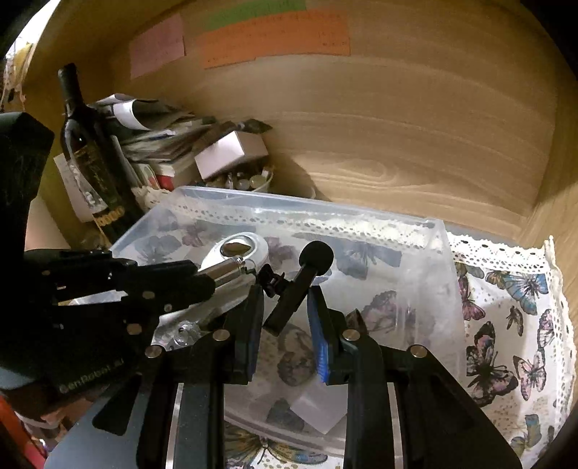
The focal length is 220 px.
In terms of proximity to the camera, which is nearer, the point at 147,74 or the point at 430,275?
the point at 430,275

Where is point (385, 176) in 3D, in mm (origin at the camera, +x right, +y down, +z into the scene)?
(135, -83, 265)

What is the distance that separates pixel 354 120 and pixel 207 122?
0.676 ft

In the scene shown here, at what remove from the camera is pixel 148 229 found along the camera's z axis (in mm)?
185

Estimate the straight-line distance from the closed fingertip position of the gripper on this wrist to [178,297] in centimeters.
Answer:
6.2

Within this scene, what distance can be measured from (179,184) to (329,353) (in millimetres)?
268

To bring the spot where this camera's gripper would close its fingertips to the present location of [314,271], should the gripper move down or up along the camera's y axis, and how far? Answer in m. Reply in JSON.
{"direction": "up", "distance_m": 0.019}

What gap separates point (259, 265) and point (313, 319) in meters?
0.098

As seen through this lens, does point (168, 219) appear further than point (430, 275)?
Yes

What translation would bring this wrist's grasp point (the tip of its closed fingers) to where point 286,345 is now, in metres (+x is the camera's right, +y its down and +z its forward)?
(0.001, 0.045, 0.028)

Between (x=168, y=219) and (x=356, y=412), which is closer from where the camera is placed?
(x=356, y=412)

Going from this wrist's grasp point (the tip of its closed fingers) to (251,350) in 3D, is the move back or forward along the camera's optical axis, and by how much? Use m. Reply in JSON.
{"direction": "back", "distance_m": 0.056}

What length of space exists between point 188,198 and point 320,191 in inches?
7.22

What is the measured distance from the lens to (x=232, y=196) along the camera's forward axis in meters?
0.202

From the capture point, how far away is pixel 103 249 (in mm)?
277

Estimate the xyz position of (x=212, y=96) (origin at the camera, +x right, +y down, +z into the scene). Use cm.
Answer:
(-10.4, -21.0, 26.7)

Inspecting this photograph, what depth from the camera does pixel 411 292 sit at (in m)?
0.179

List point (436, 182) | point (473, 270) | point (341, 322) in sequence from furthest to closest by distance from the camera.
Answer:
point (436, 182) → point (473, 270) → point (341, 322)

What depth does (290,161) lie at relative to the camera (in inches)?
11.89

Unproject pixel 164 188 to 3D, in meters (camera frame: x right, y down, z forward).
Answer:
(-0.158, -0.068, 0.262)

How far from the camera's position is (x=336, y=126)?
247 millimetres

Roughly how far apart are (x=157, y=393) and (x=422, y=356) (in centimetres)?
9.0

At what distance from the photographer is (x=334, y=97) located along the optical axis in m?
0.223

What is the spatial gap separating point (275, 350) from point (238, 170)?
0.209m

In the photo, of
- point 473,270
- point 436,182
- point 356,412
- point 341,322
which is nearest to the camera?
point 356,412

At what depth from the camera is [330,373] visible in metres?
0.063

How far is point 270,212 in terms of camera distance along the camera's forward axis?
10.02 inches
